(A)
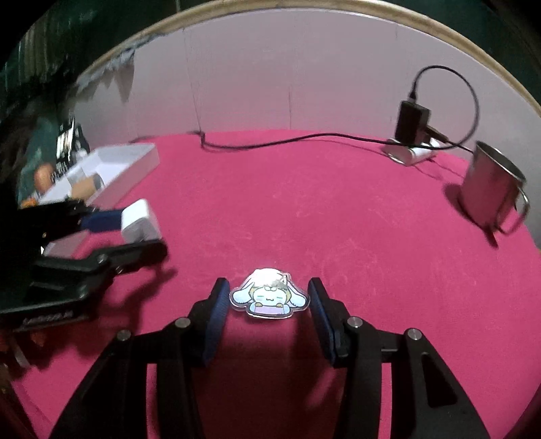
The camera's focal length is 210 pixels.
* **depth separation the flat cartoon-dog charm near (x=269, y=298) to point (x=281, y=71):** 180 millimetres
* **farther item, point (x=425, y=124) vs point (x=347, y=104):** point (x=347, y=104)
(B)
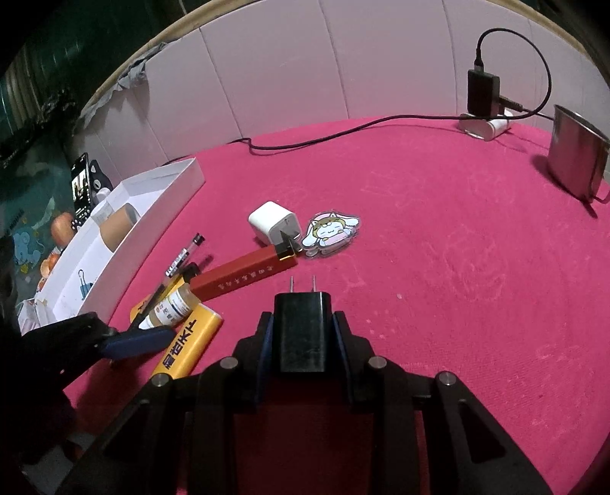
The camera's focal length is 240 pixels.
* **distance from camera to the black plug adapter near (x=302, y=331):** 106 millimetres
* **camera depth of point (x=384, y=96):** 291 millimetres
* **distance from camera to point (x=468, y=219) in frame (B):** 146 millimetres
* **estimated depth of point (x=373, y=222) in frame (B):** 170 millimetres
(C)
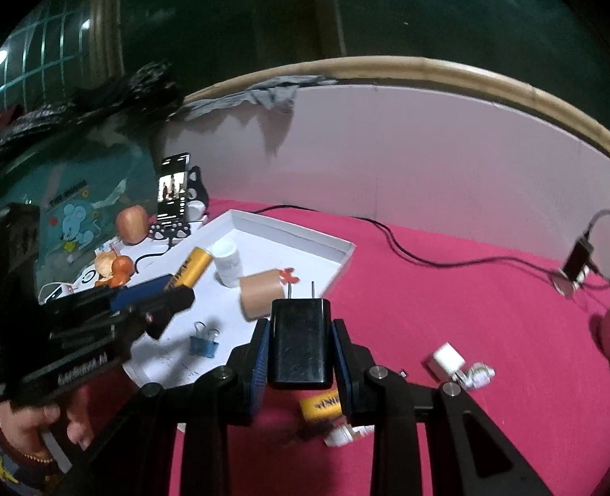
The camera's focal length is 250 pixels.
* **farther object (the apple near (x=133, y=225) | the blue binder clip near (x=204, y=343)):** the apple
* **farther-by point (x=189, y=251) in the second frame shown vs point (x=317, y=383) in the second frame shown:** 52 millimetres
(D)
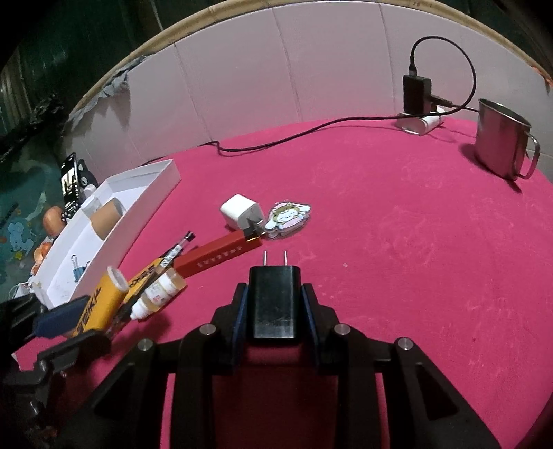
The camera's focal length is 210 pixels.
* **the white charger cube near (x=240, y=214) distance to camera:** 174 millimetres
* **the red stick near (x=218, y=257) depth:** 171 millimetres
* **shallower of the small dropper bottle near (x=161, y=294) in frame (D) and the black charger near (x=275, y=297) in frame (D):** the black charger
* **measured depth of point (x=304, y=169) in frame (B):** 249 millimetres
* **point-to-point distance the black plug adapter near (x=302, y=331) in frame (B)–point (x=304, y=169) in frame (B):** 194 millimetres
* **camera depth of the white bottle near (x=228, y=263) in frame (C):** 302 millimetres
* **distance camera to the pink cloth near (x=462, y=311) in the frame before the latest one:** 259 millimetres
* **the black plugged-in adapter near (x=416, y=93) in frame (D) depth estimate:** 209 millimetres
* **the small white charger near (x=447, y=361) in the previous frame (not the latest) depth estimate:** 187 millimetres
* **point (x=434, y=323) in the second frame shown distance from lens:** 109 millimetres
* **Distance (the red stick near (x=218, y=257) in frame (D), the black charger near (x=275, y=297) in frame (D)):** 81 millimetres
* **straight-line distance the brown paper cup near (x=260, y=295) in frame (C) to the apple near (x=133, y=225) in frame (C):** 373 millimetres
